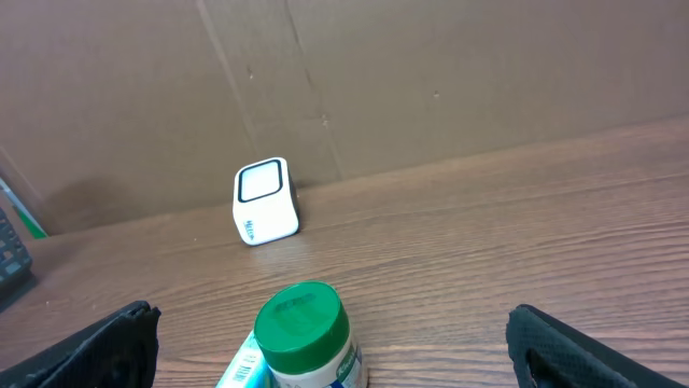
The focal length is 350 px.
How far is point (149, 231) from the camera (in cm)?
70.6
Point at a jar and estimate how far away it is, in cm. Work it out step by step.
Position in the image: (303, 329)
Edges: (266, 361), (350, 328)
Size in the image = sqrt((350 - 266)^2 + (361 - 328)^2) = 90 px
Actual size ≈ 6.0 cm
Distance = focal length * actual size / size in the image = 350 * 6.0 / 90 = 23.3 cm
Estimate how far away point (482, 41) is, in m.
0.516
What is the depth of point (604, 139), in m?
0.519
